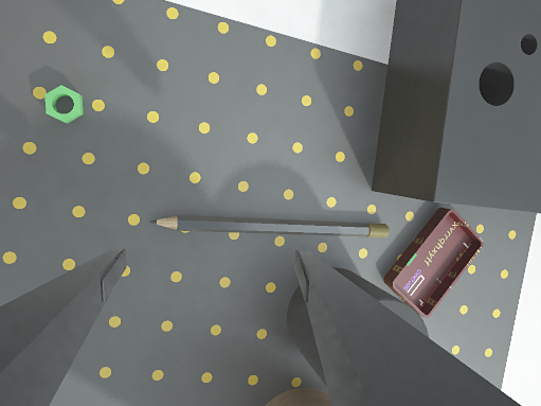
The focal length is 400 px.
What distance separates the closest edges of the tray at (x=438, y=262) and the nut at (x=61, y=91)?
20.8 centimeters.
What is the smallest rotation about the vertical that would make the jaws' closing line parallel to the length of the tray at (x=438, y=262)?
48 deg.
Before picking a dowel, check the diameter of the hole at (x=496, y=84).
2.2 centimeters.
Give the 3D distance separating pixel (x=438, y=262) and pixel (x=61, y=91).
25.3 centimeters.
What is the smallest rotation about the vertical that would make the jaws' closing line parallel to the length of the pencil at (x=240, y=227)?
4 deg.
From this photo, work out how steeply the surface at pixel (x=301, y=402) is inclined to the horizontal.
83 deg.
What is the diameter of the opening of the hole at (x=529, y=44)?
1.1 centimeters.
